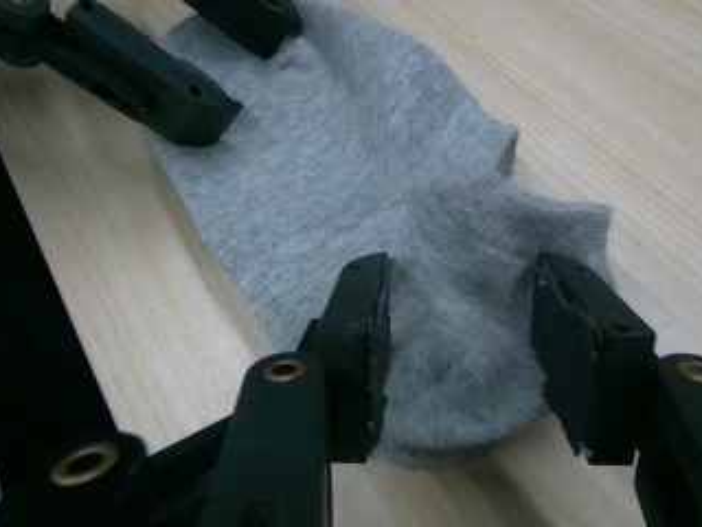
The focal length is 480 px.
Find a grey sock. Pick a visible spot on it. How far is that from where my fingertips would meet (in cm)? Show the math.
Where the fingertips would meet: at (458, 291), depth ~ 11.2 cm
Grey sock: at (354, 167), depth ~ 12.1 cm
Ahead = object depth - fingertip depth = 12.1 - 11.2 = 0.9 cm
Right of the fingertips ~ -2.6 cm
Down from the fingertips ~ -3.1 cm
Total distance = sqrt(ahead**2 + right**2 + down**2) = sqrt(0.9**2 + (-2.6)**2 + (-3.1)**2) = 4.1 cm
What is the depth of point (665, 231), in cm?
12.7
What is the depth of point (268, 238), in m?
0.11
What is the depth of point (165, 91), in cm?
11.9
